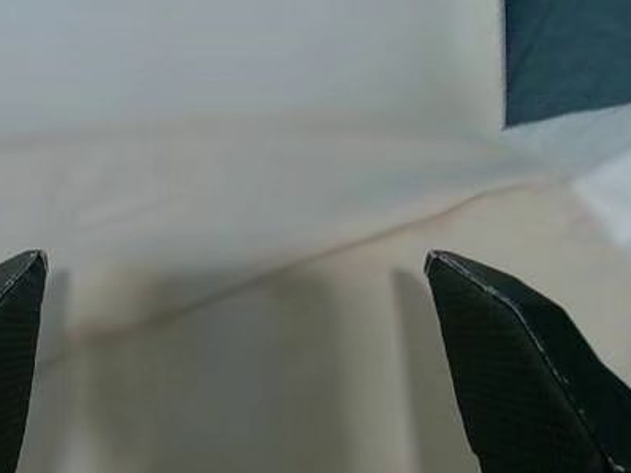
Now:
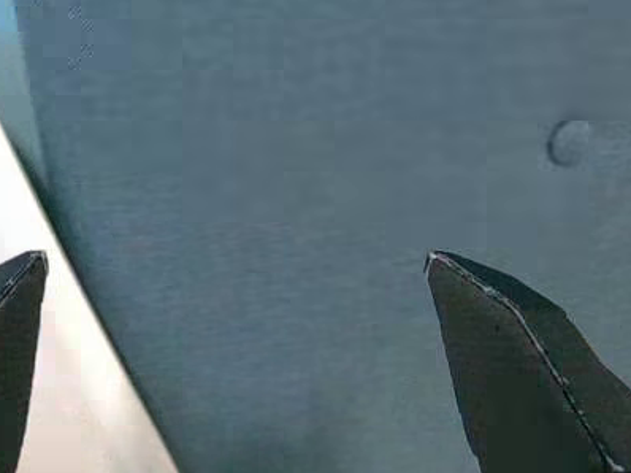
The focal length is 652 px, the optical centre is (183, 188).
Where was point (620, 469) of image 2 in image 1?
on the gripper
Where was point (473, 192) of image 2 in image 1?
out of view
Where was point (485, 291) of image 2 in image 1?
on the gripper
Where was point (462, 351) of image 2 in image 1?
on the gripper
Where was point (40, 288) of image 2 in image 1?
on the gripper
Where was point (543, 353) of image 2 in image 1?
on the gripper
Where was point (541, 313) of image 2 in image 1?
on the gripper
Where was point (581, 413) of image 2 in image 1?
on the gripper
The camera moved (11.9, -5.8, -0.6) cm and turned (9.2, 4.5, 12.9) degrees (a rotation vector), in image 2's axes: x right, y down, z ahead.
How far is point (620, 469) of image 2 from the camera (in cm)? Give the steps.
Match in image 1: it moves with the camera, so can't triangulate
Depth by eye ≈ 6.7 cm
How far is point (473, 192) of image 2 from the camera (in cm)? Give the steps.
Match in image 1: out of view, so can't triangulate
Depth by eye ≈ 22.9 cm
